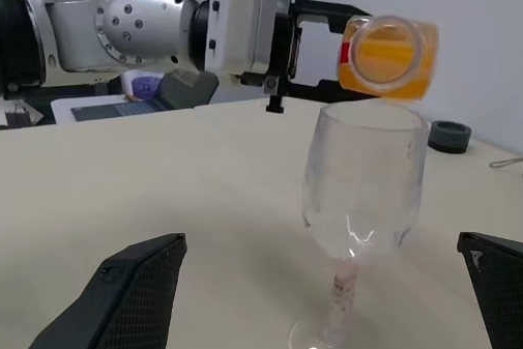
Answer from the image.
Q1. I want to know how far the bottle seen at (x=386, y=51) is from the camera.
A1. 23.2 cm.

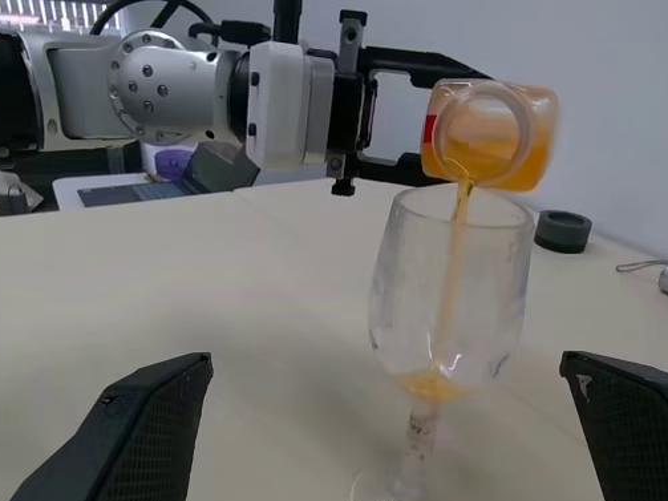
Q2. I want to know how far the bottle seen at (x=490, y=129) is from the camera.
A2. 21.0 cm.

